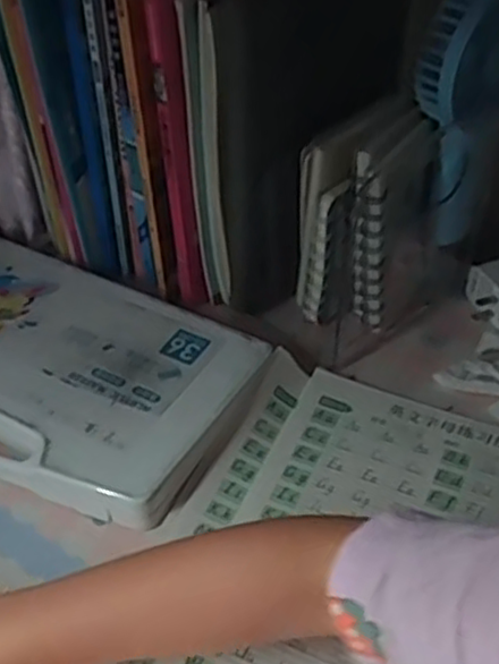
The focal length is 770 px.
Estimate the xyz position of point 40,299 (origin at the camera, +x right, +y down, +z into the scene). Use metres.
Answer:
(-0.151, -0.023, 0.555)

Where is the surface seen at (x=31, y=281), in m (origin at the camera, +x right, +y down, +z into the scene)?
(-0.162, -0.037, 0.573)

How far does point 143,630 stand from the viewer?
33.3 cm

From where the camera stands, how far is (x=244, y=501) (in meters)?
0.455

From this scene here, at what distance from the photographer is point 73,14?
0.490 metres

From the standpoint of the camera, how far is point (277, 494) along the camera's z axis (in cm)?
46.1

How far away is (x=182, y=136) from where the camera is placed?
51.3 cm

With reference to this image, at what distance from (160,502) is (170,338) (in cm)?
12.7

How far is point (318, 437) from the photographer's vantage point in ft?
1.619

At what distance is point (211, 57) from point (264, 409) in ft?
0.706

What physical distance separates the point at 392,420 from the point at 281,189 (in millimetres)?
178

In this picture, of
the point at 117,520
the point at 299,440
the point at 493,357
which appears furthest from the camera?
the point at 493,357

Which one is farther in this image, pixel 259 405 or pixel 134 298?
pixel 134 298

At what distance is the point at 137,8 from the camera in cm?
46.5

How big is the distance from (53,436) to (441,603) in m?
0.268

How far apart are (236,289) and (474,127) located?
190 mm

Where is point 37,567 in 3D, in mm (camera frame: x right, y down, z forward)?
(-120, 134, 422)

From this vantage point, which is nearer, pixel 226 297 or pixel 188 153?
pixel 188 153

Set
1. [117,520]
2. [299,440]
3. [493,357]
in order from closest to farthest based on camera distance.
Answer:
1. [117,520]
2. [299,440]
3. [493,357]

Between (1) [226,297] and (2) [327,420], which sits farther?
(1) [226,297]

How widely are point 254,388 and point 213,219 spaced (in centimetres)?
12.8

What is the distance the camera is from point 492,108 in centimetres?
50.2

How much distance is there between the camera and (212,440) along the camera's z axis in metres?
0.476
